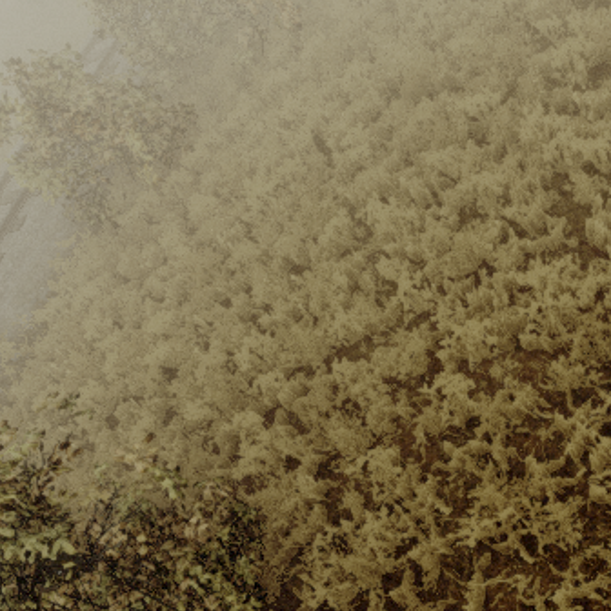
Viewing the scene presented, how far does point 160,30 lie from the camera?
12.8 meters

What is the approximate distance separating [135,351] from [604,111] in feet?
25.3

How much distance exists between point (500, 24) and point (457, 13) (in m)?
1.06

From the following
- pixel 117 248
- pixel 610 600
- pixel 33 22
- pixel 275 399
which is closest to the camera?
pixel 610 600

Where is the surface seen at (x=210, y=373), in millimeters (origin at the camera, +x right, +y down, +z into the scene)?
(-1297, 956, 8362)

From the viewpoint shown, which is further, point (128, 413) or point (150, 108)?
point (150, 108)

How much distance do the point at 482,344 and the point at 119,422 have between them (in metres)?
6.02

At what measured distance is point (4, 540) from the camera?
4.14 metres

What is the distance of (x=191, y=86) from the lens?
1378 centimetres

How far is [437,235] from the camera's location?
7.25 m

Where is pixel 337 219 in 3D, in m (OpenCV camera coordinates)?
(0.49, -1.23, 8.27)

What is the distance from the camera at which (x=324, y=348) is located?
761 cm

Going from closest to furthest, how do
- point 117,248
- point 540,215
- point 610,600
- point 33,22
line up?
point 610,600, point 540,215, point 117,248, point 33,22

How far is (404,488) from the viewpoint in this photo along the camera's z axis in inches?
238

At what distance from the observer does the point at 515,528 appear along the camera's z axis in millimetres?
5408

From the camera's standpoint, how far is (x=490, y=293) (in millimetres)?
6512

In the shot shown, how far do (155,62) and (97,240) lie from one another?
4.32 metres

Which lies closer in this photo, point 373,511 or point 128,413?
point 373,511

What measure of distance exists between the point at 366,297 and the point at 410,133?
2581 millimetres

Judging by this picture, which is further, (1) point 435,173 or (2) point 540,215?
(1) point 435,173

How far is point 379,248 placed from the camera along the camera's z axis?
8.09 metres

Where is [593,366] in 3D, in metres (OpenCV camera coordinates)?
(2.98, 0.63, 5.73)

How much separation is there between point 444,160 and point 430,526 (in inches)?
187
